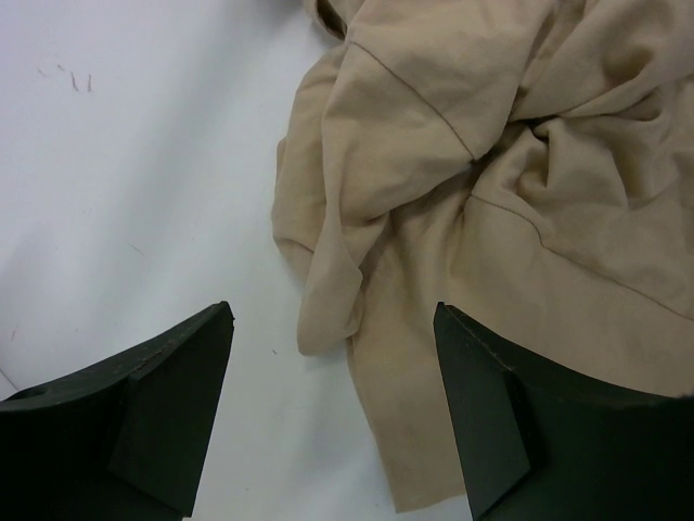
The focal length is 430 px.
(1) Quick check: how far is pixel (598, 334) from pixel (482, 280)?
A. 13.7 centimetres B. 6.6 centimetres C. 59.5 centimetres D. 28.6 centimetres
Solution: B
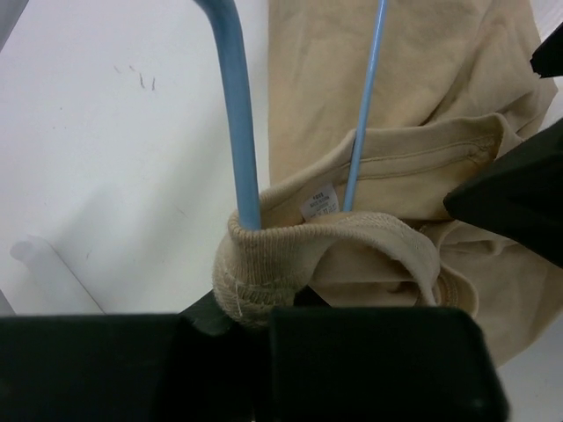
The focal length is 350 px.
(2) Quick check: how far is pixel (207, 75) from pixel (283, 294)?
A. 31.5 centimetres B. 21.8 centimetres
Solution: A
